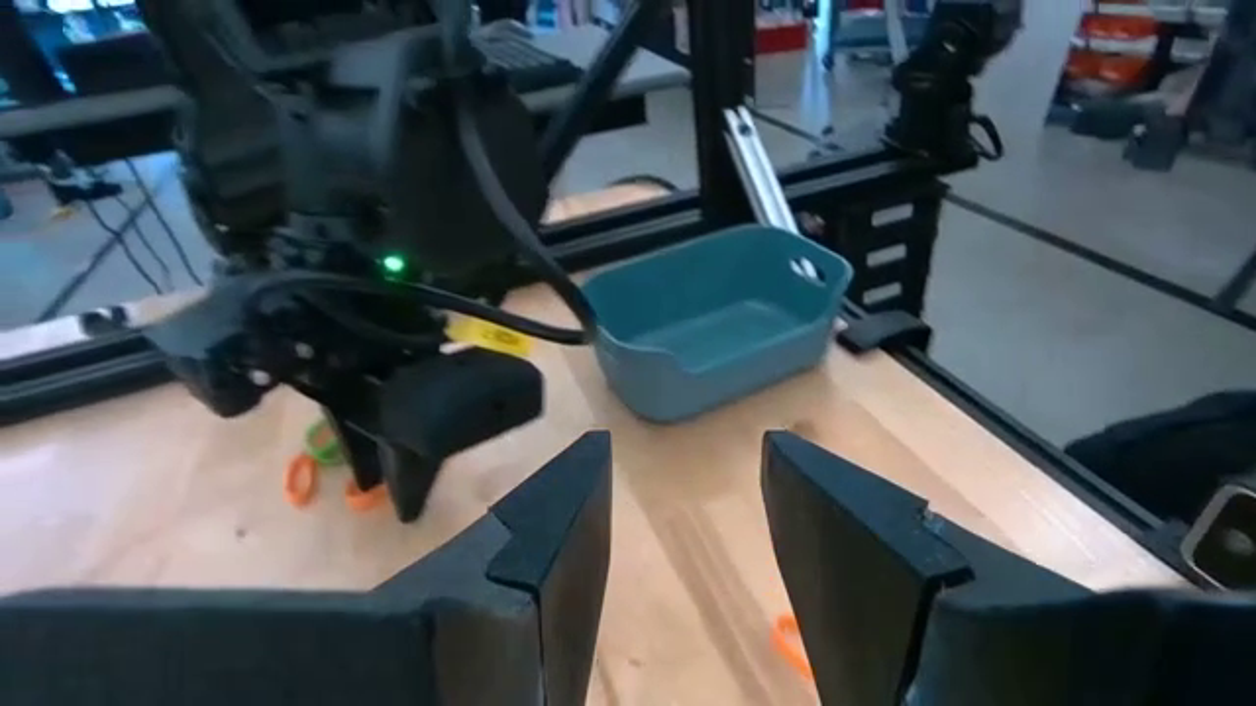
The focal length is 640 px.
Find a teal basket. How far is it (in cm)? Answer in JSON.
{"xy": [717, 310], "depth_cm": 44.7}
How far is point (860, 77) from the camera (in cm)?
315.8
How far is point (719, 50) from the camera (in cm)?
48.7
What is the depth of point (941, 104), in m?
0.594
